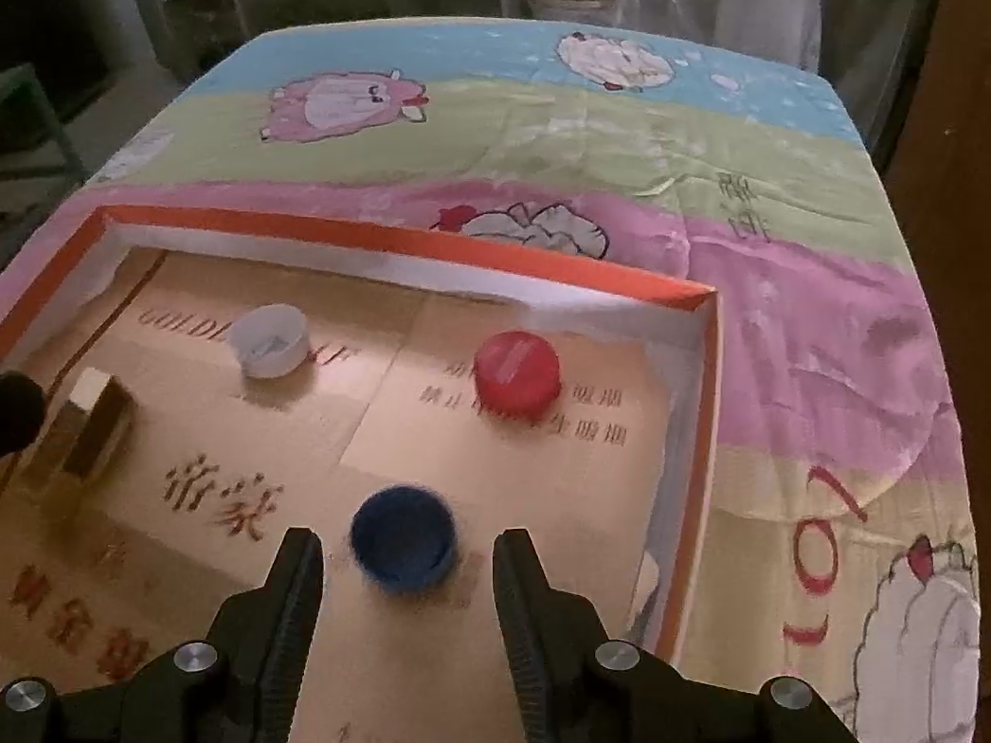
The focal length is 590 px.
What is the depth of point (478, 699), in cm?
14.8
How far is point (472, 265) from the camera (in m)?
0.218
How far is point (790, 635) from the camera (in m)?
0.144
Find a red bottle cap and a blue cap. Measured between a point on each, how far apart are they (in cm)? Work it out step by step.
Red bottle cap: at (514, 366), depth: about 19.6 cm
Blue cap: at (404, 529), depth: about 16.6 cm
Difference across the image: about 6.1 cm
Depth difference = 19.6 - 16.6 = 3.0 cm
Total distance = sqrt(difference across the image^2 + depth difference^2) = sqrt(6.1^2 + 3.0^2) = 6.8 cm
